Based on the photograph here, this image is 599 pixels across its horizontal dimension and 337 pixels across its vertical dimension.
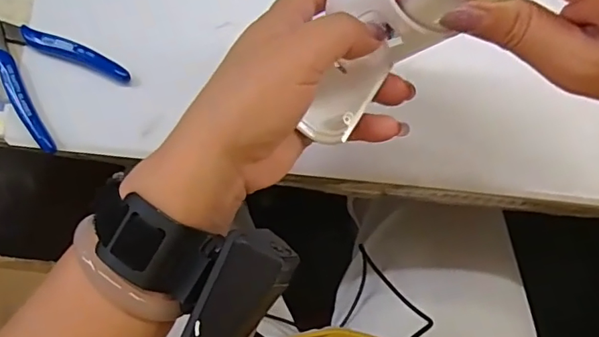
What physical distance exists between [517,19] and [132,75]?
243 millimetres

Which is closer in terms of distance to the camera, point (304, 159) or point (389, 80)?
point (389, 80)

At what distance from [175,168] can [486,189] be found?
0.24 m

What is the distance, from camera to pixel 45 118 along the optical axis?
1.109 ft

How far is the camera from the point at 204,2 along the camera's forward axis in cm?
38.4

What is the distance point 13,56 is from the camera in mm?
343

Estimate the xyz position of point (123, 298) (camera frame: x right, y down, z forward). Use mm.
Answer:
(-83, 61, 227)

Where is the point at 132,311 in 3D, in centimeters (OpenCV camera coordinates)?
(-8.0, 6.9, 23.1)

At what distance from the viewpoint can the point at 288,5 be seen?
273mm

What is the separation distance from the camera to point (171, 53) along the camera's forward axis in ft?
1.20

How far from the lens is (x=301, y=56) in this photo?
0.22 metres

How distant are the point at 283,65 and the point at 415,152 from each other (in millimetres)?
185

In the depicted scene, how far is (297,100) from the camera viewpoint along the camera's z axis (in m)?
0.23

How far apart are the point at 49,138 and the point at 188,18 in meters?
0.14

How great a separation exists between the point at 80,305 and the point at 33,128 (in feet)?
0.53

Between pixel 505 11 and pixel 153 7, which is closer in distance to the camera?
pixel 505 11

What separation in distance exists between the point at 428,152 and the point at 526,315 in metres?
0.26

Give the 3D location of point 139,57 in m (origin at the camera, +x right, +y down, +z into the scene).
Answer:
(-0.118, -0.081, 0.358)

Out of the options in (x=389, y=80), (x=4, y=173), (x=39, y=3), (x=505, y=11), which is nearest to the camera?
(x=505, y=11)

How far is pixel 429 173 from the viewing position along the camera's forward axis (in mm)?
376

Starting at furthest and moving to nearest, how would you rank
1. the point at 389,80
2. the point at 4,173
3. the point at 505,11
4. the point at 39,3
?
the point at 4,173, the point at 39,3, the point at 389,80, the point at 505,11

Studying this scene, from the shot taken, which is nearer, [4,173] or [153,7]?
[153,7]

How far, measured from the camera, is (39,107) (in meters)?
0.34
